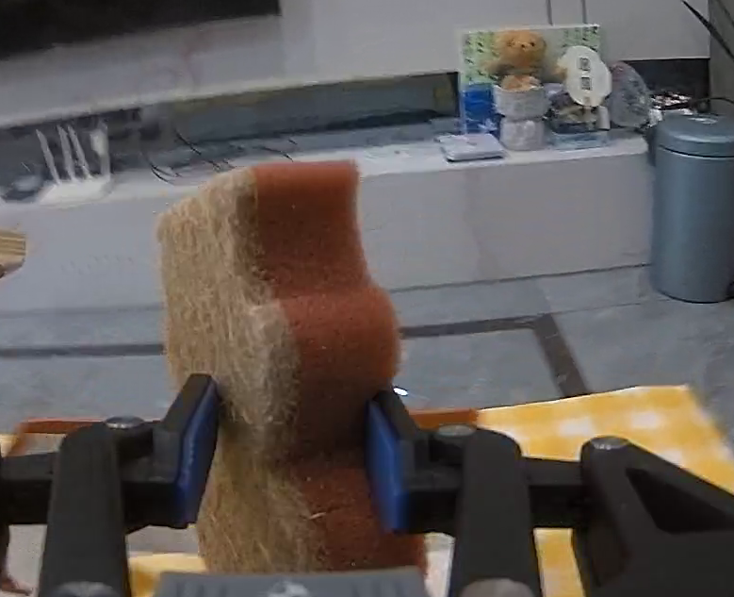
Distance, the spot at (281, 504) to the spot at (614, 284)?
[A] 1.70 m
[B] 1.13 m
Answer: A
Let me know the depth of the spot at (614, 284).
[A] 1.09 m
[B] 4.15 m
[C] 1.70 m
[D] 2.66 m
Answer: C
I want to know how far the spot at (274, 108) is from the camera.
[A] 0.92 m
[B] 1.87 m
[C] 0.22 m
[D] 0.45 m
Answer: B
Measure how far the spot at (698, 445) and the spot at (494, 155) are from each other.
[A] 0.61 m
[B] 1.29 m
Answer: B
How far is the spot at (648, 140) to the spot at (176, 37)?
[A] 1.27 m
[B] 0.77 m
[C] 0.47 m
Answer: A
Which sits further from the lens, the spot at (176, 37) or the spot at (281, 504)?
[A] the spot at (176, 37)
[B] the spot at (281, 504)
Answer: A
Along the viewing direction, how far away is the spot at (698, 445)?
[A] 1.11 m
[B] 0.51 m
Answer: B
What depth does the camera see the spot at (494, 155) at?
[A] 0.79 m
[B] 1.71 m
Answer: B
